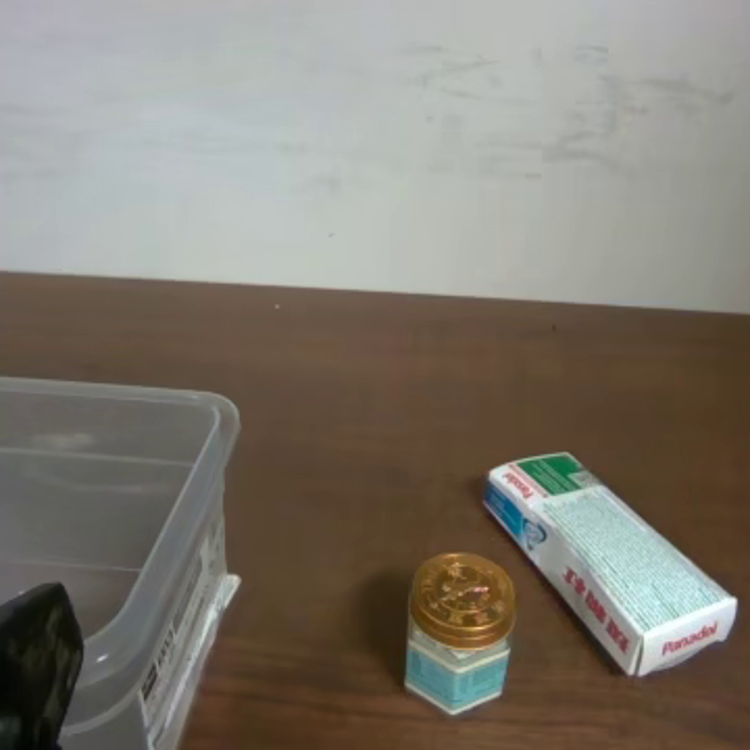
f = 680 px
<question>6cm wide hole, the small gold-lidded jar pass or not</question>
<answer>Yes.</answer>
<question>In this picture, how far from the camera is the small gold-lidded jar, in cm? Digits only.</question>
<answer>24.9</answer>
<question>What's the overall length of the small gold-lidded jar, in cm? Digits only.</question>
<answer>6.0</answer>
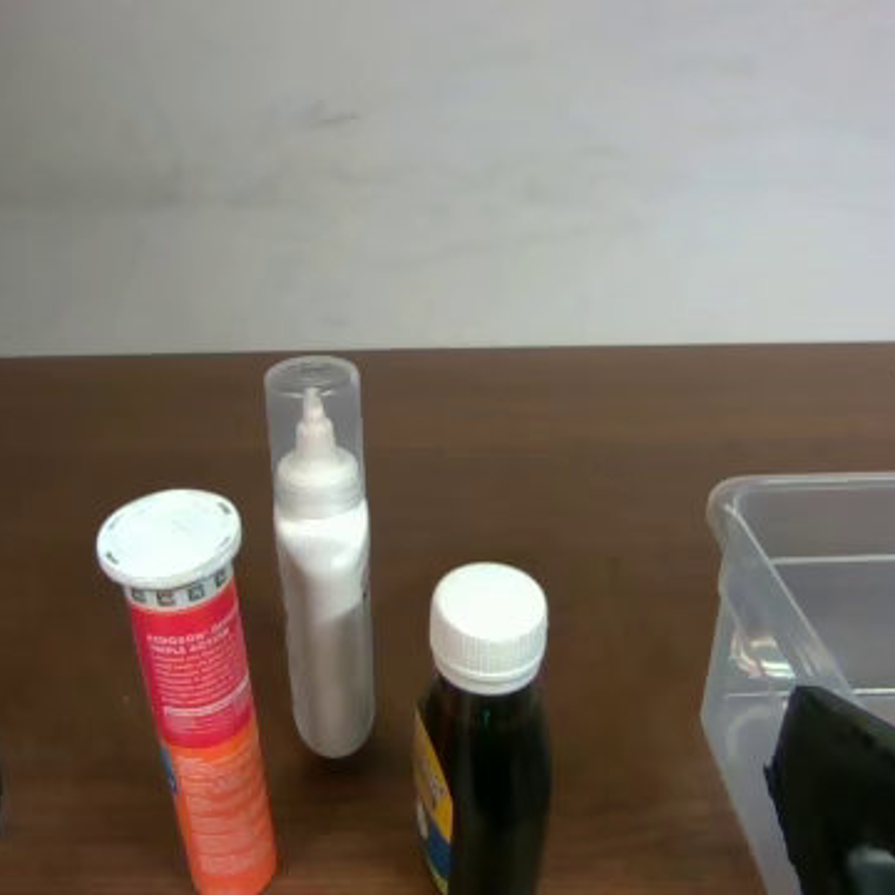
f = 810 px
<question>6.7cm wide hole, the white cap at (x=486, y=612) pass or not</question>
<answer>Yes.</answer>
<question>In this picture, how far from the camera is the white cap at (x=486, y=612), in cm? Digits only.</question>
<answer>20.1</answer>
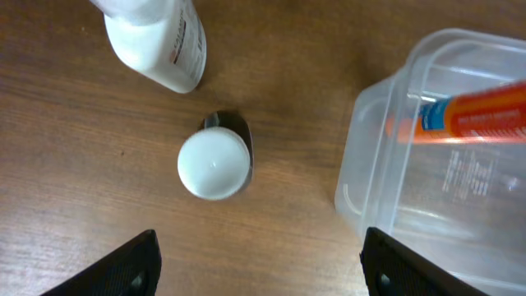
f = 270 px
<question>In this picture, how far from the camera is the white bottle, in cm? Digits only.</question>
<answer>11.8</answer>
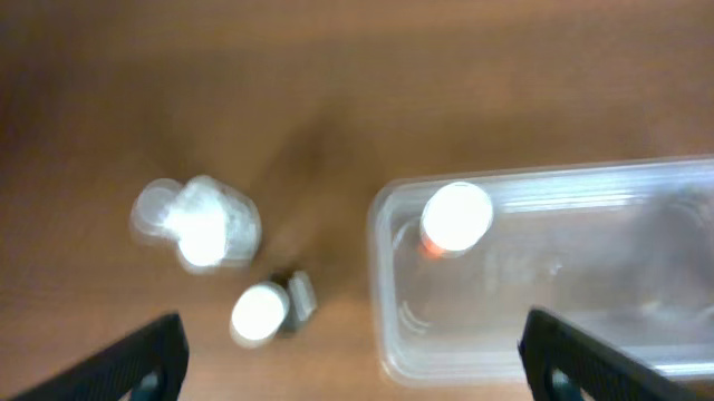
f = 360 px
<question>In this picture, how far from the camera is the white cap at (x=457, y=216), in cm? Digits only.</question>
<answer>20.6</answer>
